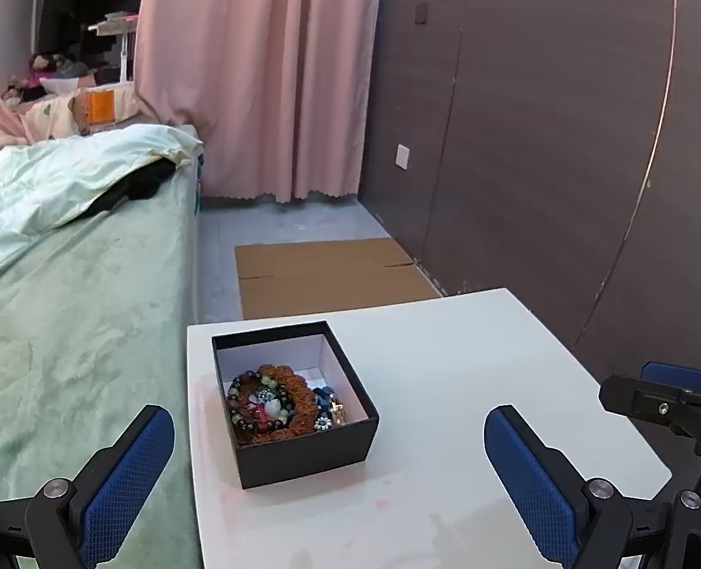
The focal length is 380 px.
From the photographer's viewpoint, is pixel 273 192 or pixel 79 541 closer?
pixel 79 541

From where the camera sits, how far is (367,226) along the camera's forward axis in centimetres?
171.1

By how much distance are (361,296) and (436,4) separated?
111.2 cm

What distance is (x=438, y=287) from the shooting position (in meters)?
1.325

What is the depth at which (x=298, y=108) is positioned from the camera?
1.533m

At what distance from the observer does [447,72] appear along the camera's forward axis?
3.637ft

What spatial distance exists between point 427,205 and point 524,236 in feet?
1.613

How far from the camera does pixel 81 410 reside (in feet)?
0.876

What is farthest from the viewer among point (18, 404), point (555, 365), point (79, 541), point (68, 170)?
point (68, 170)

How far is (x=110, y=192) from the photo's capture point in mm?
626

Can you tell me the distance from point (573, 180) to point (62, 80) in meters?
2.299

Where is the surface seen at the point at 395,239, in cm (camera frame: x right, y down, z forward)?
(19.6, -19.3, 160.5)

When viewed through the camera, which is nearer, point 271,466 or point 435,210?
point 271,466

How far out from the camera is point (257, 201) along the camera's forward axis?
183.6 cm

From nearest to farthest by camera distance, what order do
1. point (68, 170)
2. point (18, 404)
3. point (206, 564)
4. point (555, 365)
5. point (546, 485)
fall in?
point (546, 485), point (206, 564), point (18, 404), point (555, 365), point (68, 170)

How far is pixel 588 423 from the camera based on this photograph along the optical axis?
32.3 cm

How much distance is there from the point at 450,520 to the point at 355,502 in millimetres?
76

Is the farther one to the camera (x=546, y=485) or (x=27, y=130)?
(x=27, y=130)

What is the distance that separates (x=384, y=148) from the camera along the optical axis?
5.294ft

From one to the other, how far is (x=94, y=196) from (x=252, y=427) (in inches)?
24.23

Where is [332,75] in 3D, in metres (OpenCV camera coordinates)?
(-0.068, -0.940, 1.498)

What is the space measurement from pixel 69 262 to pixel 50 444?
0.342 meters

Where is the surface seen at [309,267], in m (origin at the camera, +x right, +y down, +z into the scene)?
(-0.149, -0.061, 1.363)
